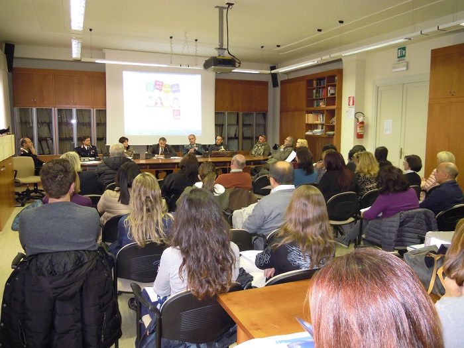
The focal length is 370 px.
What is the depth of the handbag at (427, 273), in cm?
177.0
